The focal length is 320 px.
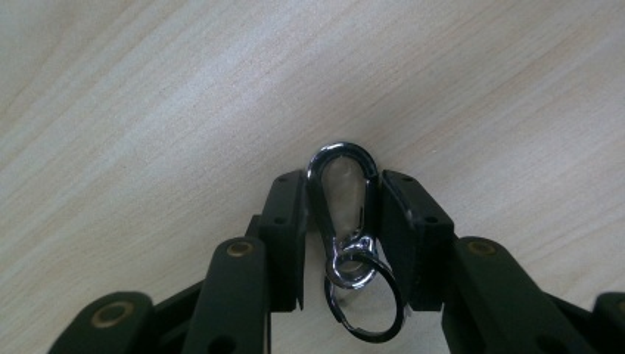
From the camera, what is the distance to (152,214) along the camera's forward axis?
108 mm

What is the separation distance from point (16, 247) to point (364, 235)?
119 mm

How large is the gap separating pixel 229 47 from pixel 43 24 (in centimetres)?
5.6

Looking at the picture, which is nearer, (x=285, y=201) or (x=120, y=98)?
(x=285, y=201)

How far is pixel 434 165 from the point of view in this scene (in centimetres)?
10.5

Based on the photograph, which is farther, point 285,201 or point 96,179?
point 96,179

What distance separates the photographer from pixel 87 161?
104 millimetres

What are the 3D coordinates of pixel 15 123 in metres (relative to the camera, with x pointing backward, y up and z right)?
(-0.101, 0.017, -0.094)

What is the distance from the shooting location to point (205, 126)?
10.2cm

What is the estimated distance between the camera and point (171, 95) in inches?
3.92

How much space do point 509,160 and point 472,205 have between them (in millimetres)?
19

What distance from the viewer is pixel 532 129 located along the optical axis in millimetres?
103

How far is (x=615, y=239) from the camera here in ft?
0.36

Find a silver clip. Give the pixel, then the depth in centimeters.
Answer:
[339, 193], 9.3 centimeters

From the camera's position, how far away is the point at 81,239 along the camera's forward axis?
11.0cm

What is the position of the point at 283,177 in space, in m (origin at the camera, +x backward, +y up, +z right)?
(-0.102, 0.000, -0.009)

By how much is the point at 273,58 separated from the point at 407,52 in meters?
0.04
